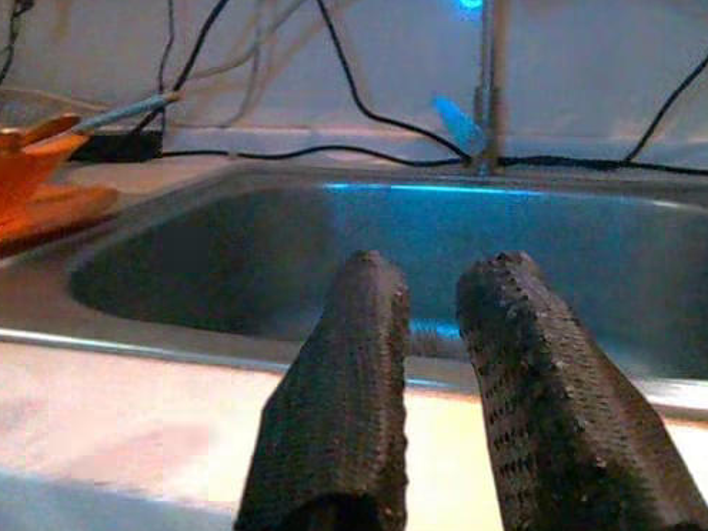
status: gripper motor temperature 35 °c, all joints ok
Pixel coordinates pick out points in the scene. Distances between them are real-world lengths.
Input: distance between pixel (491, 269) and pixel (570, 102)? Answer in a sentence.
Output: I'd say 555 millimeters.
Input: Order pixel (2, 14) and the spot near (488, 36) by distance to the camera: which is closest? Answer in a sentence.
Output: The spot near (488, 36) is nearer the lens.
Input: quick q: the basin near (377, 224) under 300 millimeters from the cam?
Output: no
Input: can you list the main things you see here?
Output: a sink, black cables, an orange object, two gripper fingers, a wall
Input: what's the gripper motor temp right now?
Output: 35 °c
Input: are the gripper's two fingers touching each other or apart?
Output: apart
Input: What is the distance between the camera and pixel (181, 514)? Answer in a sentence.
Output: It's about 165 millimeters away.
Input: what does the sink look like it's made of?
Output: metal, probably stainless steel
